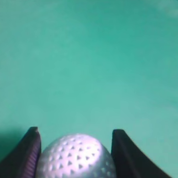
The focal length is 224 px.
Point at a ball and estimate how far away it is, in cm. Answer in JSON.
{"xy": [75, 166], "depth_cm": 9.2}
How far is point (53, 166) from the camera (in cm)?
9.4
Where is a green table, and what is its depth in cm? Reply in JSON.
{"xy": [81, 59], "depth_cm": 27.9}
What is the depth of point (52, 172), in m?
0.092
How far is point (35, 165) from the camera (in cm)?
9.5
